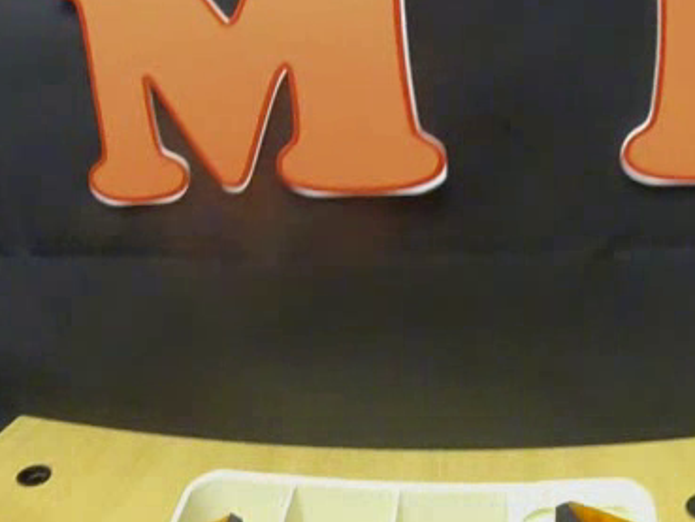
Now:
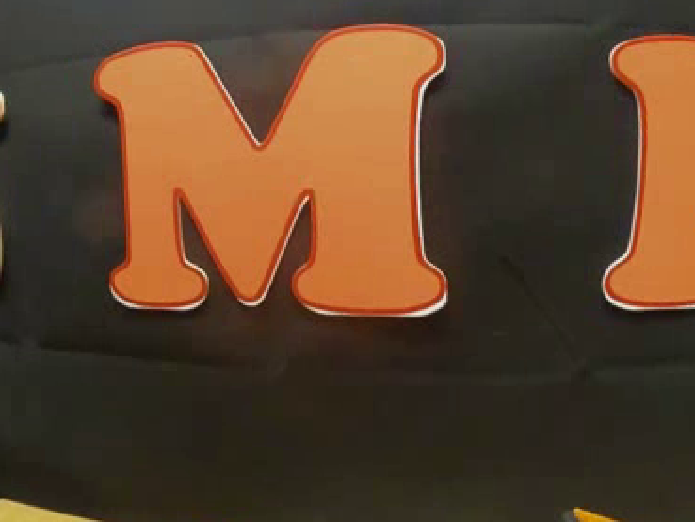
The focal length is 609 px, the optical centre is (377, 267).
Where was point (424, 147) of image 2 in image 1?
[410, 10]
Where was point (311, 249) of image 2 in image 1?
[294, 126]
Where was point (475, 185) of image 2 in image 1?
[471, 51]
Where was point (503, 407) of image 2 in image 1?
[516, 294]
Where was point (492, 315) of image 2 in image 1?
[499, 189]
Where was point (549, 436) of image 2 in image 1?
[566, 324]
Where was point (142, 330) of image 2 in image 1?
[129, 228]
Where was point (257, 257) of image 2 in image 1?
[237, 139]
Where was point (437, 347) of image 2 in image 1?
[442, 225]
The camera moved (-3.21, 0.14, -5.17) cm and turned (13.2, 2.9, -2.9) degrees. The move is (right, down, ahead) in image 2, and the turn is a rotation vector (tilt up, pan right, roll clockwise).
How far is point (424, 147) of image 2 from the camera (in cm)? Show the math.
Match in image 1: (410, 10)
Lens distortion: too large to triangulate
Estimated depth ≈ 57.2 cm
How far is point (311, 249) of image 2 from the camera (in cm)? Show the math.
Match in image 1: (294, 126)
Lens distortion: too large to triangulate
Estimated depth ≈ 60.7 cm
